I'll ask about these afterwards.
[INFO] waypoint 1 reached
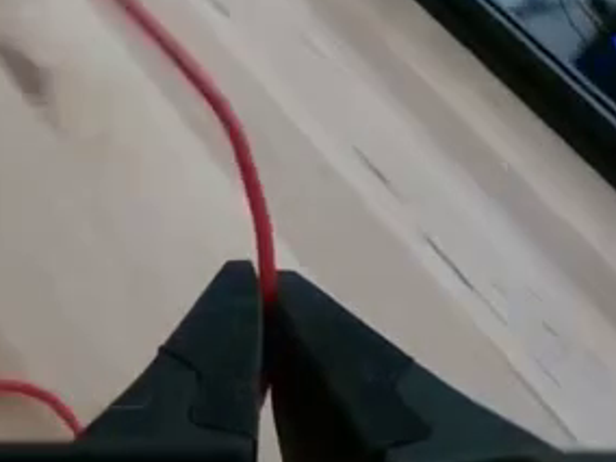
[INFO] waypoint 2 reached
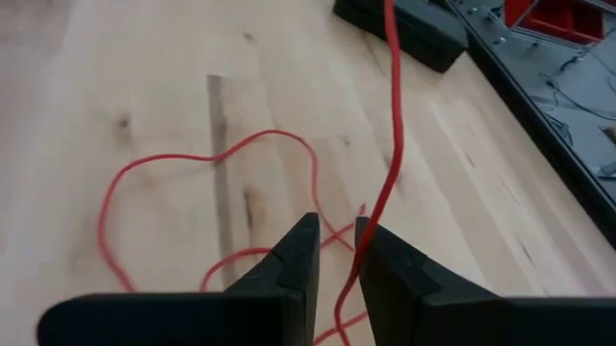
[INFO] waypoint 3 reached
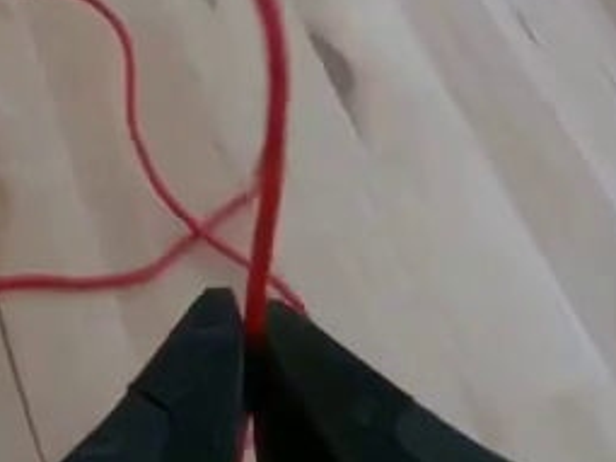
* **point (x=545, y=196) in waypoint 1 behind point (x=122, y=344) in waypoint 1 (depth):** 0.138 m
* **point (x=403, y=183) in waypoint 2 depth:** 0.242 m
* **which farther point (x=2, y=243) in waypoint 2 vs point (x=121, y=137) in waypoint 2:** Point (x=121, y=137) in waypoint 2
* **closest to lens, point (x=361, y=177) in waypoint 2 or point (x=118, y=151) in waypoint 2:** Point (x=118, y=151) in waypoint 2
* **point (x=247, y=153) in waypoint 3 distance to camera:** 0.209 m
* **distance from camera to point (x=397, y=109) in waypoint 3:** 0.247 m
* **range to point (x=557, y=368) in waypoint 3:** 0.223 m
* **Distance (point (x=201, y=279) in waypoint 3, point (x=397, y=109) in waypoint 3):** 0.095 m
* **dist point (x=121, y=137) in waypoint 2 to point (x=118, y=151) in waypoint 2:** 0.010 m
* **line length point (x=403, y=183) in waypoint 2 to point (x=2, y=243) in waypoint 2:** 0.234 m
